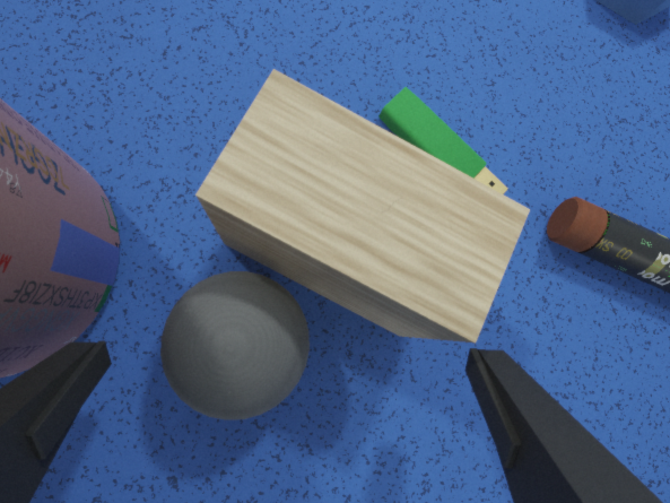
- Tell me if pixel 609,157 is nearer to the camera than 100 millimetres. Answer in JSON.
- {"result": false}
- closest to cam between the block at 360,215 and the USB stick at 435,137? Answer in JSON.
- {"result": "block"}
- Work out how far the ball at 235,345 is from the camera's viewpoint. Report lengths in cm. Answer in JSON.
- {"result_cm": 9}
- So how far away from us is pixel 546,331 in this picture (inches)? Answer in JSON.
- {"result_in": 6}
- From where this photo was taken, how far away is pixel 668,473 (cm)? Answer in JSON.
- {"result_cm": 15}
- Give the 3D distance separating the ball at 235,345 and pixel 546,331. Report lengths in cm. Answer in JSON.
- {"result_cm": 11}
